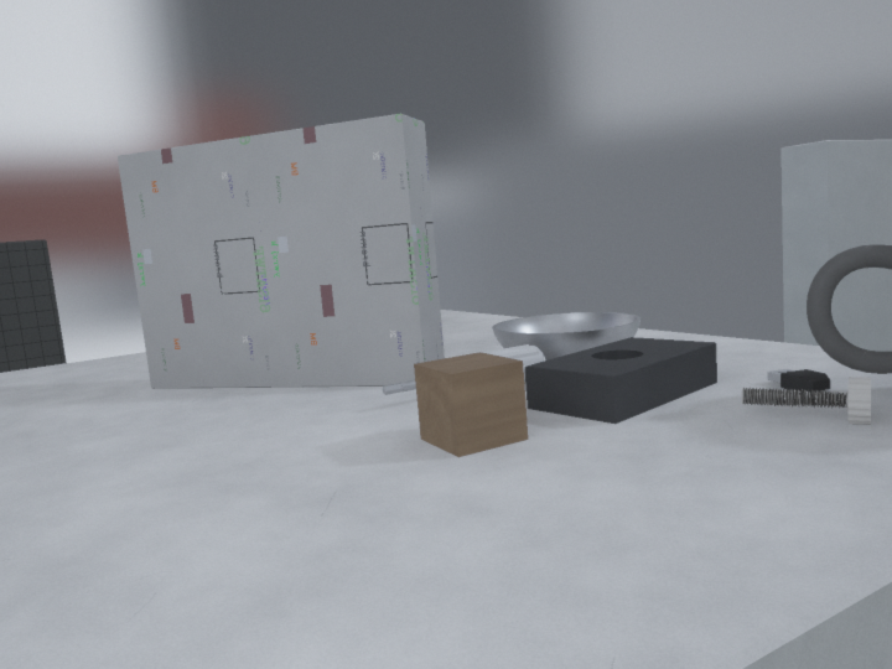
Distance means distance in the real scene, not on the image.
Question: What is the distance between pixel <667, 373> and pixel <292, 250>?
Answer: 24 centimetres

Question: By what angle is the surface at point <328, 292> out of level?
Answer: 90°

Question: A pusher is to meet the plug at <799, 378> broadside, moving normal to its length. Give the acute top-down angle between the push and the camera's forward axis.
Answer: 77°

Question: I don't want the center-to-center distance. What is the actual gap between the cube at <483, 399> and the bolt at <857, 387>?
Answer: 9 centimetres

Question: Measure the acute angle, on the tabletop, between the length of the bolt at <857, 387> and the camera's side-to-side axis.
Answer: 30°

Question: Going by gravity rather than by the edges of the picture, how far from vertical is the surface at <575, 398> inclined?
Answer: 0°

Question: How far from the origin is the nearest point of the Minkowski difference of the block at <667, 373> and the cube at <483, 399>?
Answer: 3 centimetres

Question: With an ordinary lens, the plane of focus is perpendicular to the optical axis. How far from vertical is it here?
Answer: 8°

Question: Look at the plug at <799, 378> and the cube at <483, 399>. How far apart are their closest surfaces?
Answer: 14 centimetres

